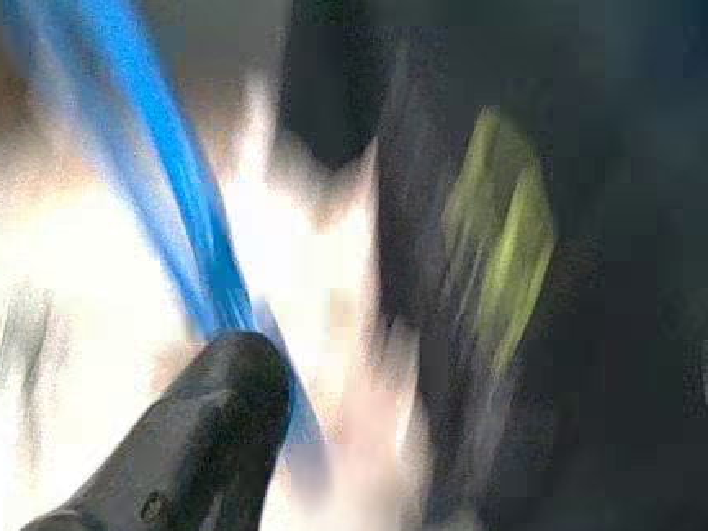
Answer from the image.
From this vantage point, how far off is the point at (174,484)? The point at (174,484) sits about 6.4 cm away.
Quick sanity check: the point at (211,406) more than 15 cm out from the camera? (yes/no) No.
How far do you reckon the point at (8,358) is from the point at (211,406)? Approximately 104.5 cm.
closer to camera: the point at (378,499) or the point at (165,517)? Going with the point at (165,517).
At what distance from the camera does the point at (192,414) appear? Maybe 7.3 cm.
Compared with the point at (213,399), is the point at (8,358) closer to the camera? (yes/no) No.
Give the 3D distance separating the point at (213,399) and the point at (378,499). About 80.5 cm, straight-line.
